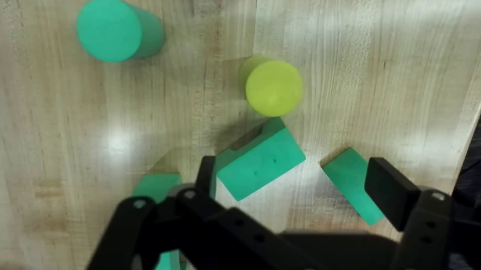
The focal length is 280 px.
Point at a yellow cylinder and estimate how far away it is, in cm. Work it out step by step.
Location: (274, 88)
Endpoints: (262, 114), (276, 60)
Apparent size = √((276 − 262)² + (114 − 60)²) = 56 px
Real size ≈ 3.6 cm
Distance = focal length × real size / apparent size = 280 × 3.6 / 56 = 18.0 cm
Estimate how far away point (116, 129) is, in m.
0.266
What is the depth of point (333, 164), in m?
0.278
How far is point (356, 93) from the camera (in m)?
0.264
